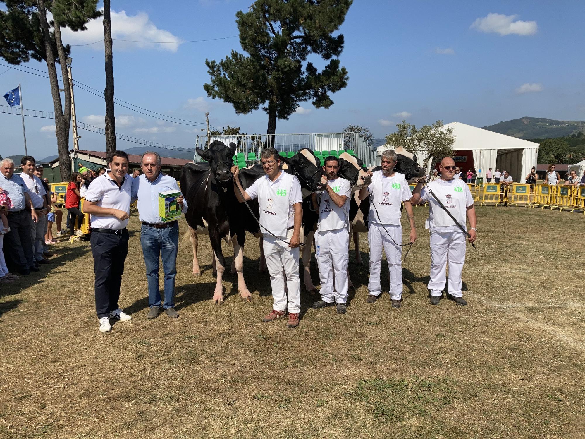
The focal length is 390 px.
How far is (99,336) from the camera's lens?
4.64 m

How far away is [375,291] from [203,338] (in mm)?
2582

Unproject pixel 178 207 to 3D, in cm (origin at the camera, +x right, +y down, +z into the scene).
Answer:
(-147, -15, 500)

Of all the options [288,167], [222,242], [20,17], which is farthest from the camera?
[20,17]

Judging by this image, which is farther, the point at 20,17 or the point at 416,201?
the point at 20,17

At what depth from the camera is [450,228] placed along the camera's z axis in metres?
5.46

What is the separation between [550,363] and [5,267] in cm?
837

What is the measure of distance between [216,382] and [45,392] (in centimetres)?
151

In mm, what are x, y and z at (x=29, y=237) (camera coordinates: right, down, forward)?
(-5141, 357, 7562)

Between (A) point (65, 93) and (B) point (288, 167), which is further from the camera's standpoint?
(A) point (65, 93)

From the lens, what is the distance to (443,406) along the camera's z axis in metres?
3.21

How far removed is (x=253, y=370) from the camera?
384 cm

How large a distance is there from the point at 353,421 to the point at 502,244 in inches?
327

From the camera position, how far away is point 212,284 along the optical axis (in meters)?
6.82

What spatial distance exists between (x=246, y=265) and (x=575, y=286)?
5.85 m

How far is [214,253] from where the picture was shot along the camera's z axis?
5980 mm

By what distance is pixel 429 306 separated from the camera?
5.55 meters

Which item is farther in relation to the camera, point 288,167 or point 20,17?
point 20,17

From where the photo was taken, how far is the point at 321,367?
3.88 m

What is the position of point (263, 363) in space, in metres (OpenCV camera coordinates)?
(-0.29, 1.48, 3.97)

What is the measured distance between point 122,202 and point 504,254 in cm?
789

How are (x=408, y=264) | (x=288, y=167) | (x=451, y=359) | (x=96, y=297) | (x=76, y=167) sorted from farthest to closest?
(x=76, y=167), (x=408, y=264), (x=288, y=167), (x=96, y=297), (x=451, y=359)

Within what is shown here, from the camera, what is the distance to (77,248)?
10047 mm
